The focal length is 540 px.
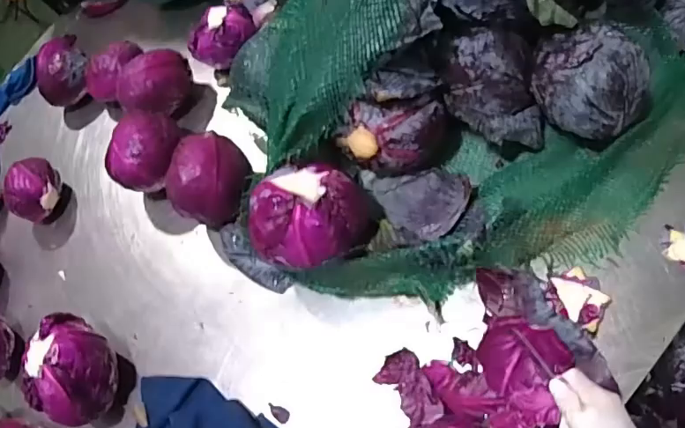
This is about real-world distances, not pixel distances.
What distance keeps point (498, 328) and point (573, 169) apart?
0.205 metres

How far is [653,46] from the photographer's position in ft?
2.092

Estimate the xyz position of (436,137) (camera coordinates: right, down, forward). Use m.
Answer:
(0.102, -0.087, 0.597)

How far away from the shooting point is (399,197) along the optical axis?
24.88 inches

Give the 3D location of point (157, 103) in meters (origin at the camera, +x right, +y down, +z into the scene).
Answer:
(-0.262, -0.163, 0.727)

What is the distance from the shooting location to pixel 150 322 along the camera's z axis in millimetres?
665

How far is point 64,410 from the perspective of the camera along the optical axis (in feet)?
1.807

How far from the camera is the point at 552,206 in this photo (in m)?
0.559

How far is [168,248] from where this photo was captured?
27.60 inches

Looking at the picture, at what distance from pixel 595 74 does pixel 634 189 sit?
0.503ft

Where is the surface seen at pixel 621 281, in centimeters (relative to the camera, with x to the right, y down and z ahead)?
(30.1, 6.5, 53.0)

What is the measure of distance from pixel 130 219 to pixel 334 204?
1.179 feet

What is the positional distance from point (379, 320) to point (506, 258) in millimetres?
154

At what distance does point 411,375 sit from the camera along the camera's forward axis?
21.01 inches

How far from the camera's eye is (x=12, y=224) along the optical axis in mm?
823

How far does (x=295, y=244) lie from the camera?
0.546 meters
